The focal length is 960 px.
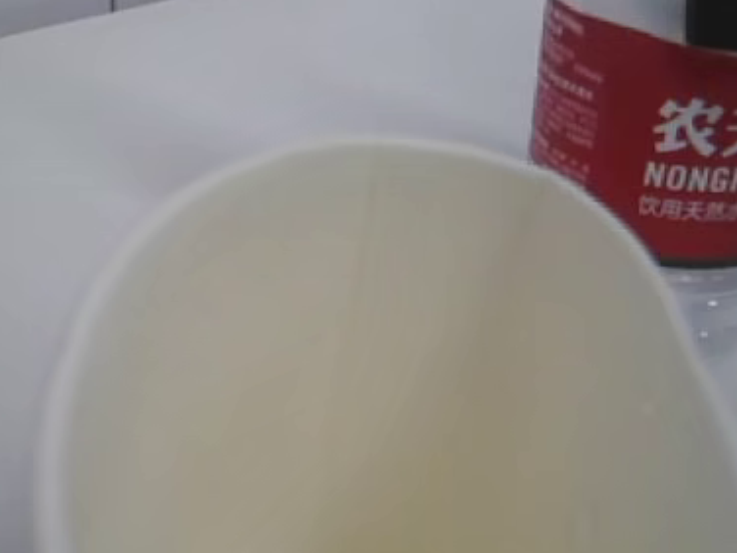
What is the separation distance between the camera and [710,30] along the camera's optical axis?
19.5 cm

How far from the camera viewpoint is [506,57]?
17.16 inches

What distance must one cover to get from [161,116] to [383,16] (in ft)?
0.520

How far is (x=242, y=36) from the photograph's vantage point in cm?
41.5

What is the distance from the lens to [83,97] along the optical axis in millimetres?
346

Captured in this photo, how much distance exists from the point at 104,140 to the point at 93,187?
0.104 ft

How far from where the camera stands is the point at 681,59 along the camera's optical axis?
204mm

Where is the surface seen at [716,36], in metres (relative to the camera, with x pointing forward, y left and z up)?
(0.195, -0.070, 0.048)

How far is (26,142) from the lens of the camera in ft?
1.023

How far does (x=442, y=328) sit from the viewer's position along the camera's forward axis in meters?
0.132

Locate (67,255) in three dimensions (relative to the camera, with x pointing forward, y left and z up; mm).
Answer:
(262, 82, 6)

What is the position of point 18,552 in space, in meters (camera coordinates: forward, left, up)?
(0.181, 0.065, -0.051)

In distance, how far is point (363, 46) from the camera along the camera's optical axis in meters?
0.426

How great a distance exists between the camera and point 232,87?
0.370 m

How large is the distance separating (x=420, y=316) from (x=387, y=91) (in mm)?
268

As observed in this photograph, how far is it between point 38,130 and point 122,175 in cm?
4.0
